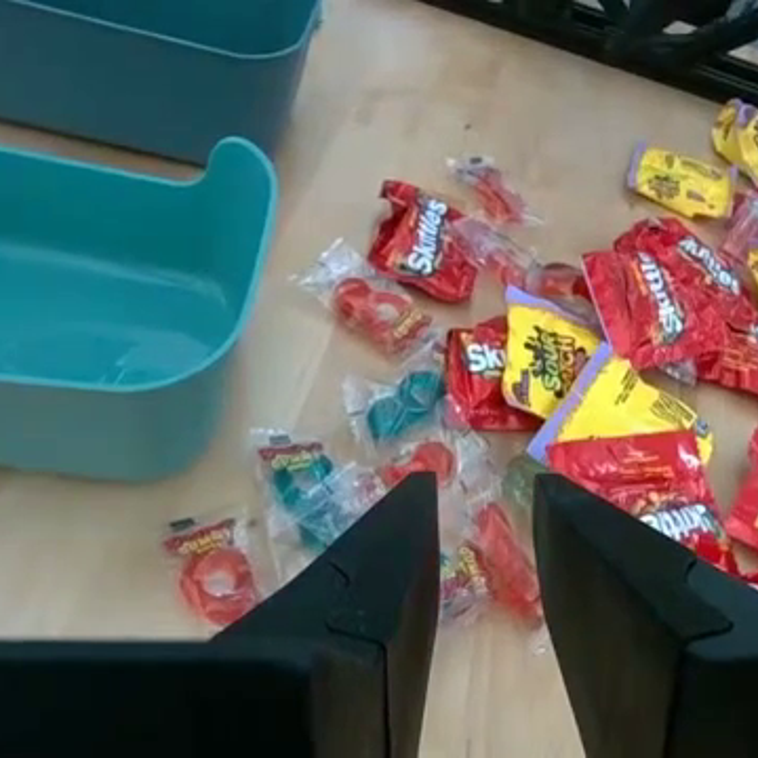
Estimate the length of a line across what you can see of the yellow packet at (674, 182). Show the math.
Actual size ≈ 7.9 cm
Edge pixels: (629, 167), (731, 201)
Apparent size = √((731 − 629)² + (201 − 167)²) = 108 px
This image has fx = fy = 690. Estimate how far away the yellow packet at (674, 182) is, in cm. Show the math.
Distance from the camera = focal length × actual size / apparent size = 690 × 7.9 / 108 = 50.5 cm
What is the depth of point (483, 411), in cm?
32.1
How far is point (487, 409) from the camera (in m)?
0.322
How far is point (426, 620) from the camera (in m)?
0.087
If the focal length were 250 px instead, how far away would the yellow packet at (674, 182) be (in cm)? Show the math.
Distance from the camera = focal length × actual size / apparent size = 250 × 7.9 / 108 = 18.3 cm
